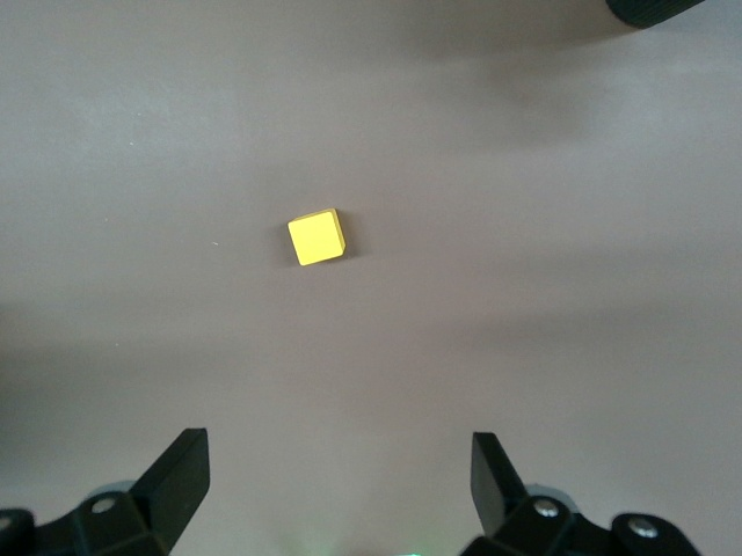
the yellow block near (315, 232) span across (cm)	5.4
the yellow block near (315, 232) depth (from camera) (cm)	48.1
